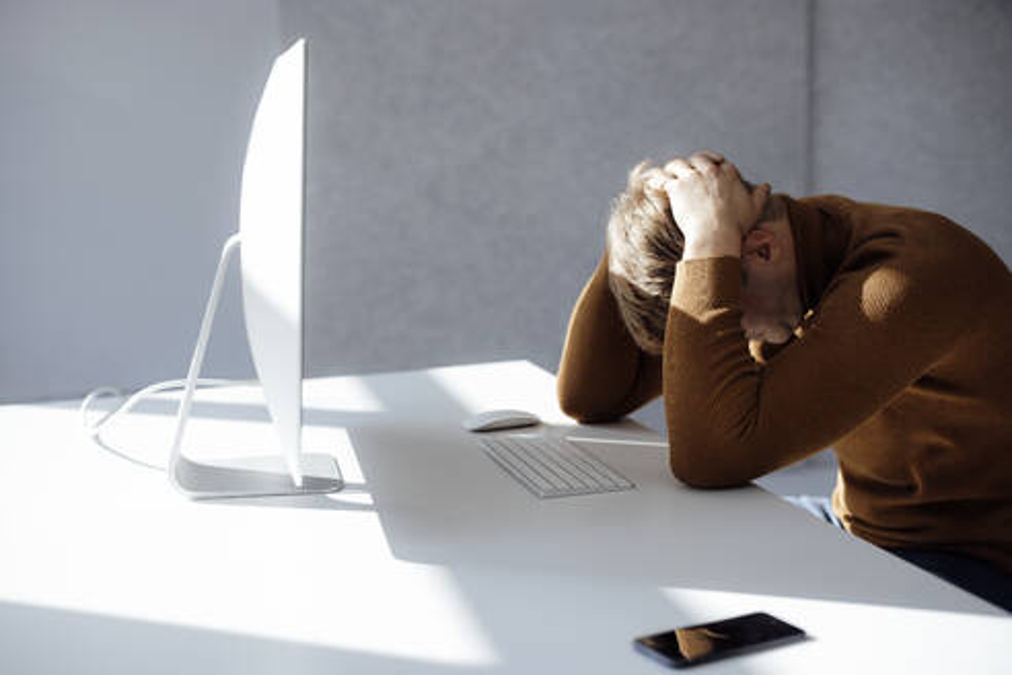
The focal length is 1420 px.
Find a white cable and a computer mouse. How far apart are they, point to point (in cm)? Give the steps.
White cable: at (126, 408), depth ~ 199.7 cm
Computer mouse: at (500, 420), depth ~ 193.4 cm
Difference across the image ~ 52.6 cm
Depth difference = 199.7 - 193.4 = 6.3 cm
Total distance = sqrt(difference across the image**2 + depth difference**2) = sqrt(52.6**2 + 6.3**2) = 53.0 cm
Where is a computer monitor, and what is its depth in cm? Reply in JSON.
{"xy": [268, 303], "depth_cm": 153.9}
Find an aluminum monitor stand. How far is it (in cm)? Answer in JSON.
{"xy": [239, 466], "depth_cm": 177.6}
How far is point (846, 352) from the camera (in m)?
1.570
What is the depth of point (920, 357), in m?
1.588
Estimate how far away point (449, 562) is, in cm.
147.0
